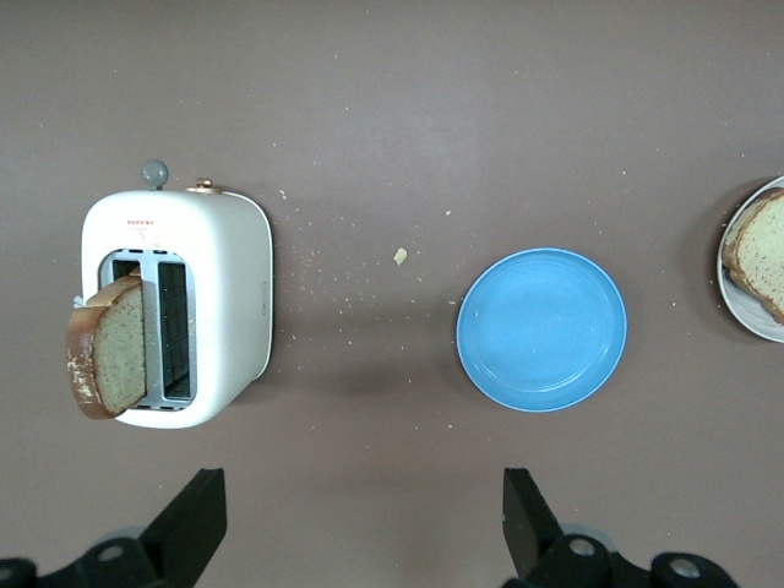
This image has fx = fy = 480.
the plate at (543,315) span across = 0.197 metres
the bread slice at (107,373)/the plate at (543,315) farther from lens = the plate
